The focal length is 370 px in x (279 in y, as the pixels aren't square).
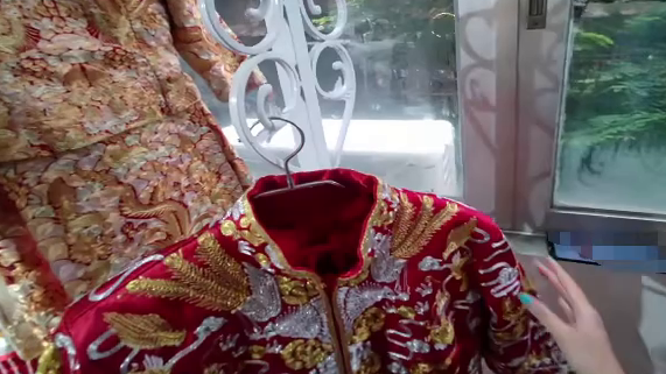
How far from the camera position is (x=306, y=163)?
422 mm

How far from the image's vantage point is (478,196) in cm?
72.8

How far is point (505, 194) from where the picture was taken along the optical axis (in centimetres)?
70.1

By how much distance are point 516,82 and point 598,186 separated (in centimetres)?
29.6

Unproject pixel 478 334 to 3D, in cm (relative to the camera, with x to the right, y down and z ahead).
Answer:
(17.8, 22.7, 52.0)

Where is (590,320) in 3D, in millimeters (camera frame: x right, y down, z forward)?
(273, 181, 441)

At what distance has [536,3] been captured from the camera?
1.443 feet

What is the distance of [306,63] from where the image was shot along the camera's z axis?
349 mm

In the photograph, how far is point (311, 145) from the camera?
40.4 cm

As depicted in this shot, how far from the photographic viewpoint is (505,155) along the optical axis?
632 millimetres

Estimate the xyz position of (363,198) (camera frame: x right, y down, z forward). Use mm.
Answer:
(32, 13, 406)

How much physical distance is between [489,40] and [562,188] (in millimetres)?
384

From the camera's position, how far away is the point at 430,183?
3.463 ft

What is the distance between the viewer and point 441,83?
596 mm
